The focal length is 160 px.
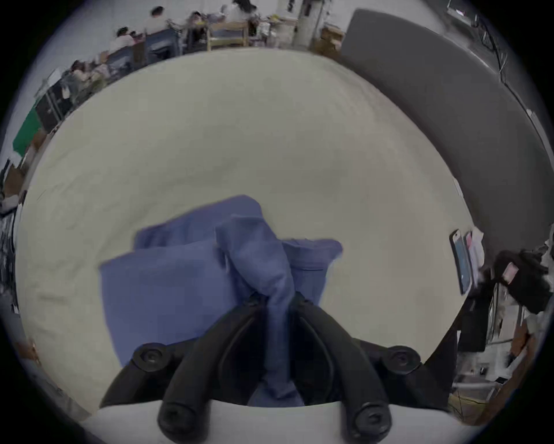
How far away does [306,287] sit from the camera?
14.4 cm

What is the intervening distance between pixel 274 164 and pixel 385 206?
196 millimetres

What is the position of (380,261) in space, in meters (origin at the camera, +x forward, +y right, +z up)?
(0.201, 0.147, -0.055)

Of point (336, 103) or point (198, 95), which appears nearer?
point (198, 95)

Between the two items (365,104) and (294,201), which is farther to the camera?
(365,104)

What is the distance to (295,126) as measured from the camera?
27.4cm

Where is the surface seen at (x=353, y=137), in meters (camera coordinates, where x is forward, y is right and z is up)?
(0.296, 0.161, 0.182)

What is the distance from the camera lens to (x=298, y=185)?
0.222m

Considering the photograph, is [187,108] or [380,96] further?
[380,96]

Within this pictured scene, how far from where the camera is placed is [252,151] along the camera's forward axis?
23.4 cm

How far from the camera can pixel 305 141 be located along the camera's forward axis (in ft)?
0.858

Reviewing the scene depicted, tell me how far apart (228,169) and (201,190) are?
0.049 metres

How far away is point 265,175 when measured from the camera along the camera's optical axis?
220mm

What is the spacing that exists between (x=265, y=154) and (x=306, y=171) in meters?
0.066

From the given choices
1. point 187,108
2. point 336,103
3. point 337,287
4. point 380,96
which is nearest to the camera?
point 337,287

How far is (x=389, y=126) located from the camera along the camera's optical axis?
0.371 m

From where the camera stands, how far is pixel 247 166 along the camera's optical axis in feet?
0.728

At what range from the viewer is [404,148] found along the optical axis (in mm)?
339

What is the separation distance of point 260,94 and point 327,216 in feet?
1.076

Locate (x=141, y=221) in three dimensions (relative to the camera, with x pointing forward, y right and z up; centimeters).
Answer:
(16.7, -17.8, 0.2)

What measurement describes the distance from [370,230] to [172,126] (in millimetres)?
388

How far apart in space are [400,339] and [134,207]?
0.441 m

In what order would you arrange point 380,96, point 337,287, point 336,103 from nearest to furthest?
point 337,287
point 336,103
point 380,96
